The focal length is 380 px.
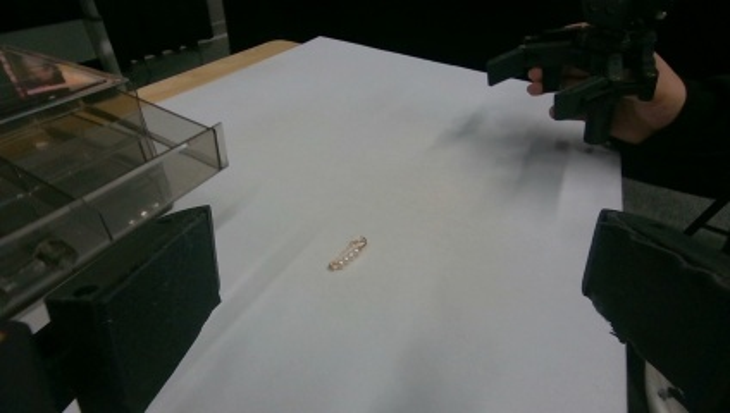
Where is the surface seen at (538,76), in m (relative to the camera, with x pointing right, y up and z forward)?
(0.174, 0.132, 0.375)

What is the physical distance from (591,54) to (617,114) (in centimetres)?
8.0

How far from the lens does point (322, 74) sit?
0.54 m

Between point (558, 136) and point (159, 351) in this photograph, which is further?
point (558, 136)

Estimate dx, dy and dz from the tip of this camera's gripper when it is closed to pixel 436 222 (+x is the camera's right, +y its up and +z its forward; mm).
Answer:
(49, -6, 195)

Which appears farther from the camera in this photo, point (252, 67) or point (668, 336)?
point (252, 67)

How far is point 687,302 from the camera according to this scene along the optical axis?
6.4 cm

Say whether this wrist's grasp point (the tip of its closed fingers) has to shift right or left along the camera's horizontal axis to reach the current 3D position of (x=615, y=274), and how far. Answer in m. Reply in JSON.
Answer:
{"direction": "right", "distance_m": 0.043}

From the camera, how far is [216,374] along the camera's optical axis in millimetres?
201

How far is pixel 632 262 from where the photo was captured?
74 mm

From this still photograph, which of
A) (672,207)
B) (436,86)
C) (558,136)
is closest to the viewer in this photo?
(558,136)

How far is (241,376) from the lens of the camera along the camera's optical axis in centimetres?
20.2

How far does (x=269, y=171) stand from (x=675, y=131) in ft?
1.29

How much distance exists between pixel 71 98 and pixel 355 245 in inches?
7.91

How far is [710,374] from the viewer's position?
0.199 ft

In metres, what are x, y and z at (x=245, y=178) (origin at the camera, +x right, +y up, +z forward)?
(-0.109, 0.026, 0.341)

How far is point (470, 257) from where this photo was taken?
28.1 centimetres

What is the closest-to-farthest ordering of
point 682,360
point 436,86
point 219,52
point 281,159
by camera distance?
point 682,360 → point 281,159 → point 436,86 → point 219,52

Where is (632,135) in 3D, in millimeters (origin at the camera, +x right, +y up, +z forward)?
(275, 74, 381)

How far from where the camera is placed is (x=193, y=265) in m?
0.08

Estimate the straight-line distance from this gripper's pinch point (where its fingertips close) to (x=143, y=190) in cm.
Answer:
14.1

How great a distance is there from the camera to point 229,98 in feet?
1.52

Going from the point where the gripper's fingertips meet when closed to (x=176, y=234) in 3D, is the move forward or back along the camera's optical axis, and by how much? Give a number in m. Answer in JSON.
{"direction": "back", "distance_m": 0.041}

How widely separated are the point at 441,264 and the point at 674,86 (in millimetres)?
274

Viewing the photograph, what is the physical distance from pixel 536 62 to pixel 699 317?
0.36 metres

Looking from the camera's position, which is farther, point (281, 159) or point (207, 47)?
point (207, 47)
